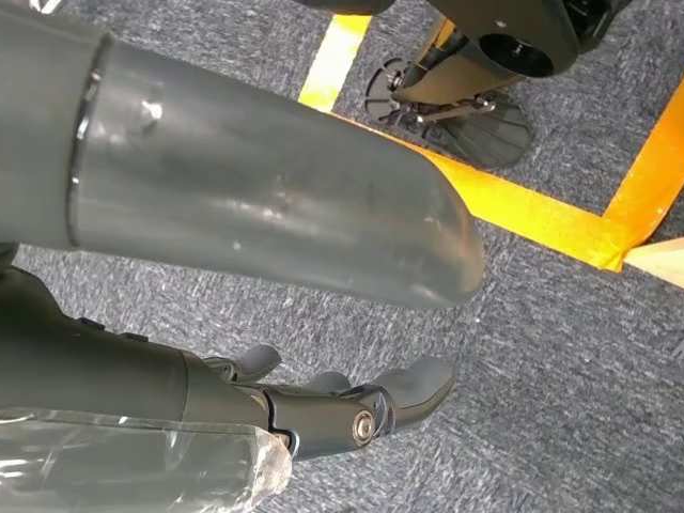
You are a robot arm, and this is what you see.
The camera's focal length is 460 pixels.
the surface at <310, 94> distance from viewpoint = 0.720 meters
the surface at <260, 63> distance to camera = 0.749 meters
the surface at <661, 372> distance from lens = 0.565 meters
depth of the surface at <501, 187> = 0.629 meters
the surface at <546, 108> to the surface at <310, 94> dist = 0.341 meters
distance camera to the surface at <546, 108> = 0.616 meters
